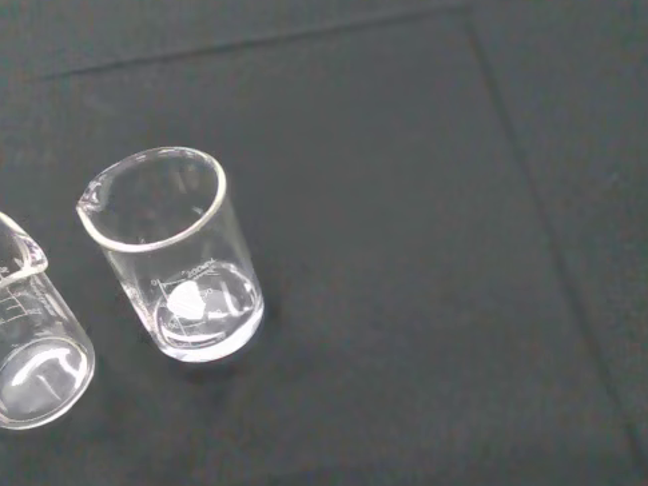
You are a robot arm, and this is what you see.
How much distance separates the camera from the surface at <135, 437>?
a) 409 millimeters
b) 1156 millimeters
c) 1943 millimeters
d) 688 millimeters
a)
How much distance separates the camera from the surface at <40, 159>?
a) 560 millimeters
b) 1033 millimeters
a)
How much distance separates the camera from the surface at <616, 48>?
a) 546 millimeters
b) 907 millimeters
a)
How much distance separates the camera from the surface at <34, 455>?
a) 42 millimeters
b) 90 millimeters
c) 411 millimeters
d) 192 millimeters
c)
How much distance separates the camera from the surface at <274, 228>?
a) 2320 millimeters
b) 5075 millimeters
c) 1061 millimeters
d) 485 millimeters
d)
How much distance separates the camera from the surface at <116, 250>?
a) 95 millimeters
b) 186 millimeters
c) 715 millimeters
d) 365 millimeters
d)
